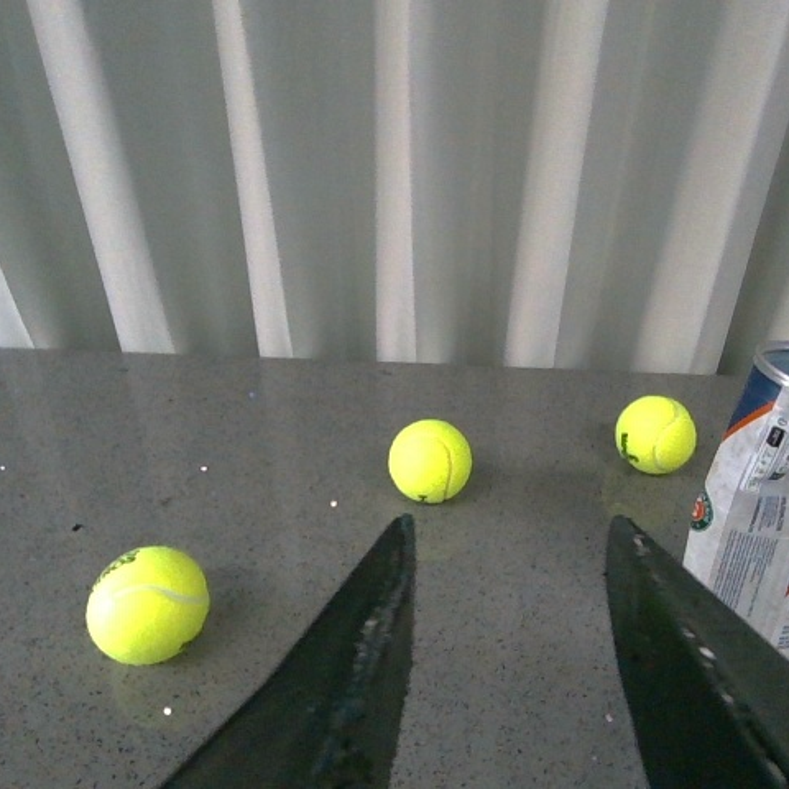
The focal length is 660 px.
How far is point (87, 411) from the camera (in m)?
0.626
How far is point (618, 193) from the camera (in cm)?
66.0
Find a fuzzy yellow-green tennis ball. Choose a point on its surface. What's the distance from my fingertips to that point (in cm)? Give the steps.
Where the fingertips would meet: pixel (500, 542), depth ≈ 10.2 cm
Fuzzy yellow-green tennis ball: pixel (150, 600), depth ≈ 36.6 cm
Forward = object depth − fingertip depth = 36.6 − 10.2 = 26.4 cm
Right of the fingertips ≈ -17.3 cm
Down from the fingertips ≈ 8.9 cm
Straight-line distance = √(forward² + right² + down²) = √(26.4² + (-17.3)² + 8.9²) = 32.8 cm
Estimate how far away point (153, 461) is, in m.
0.564
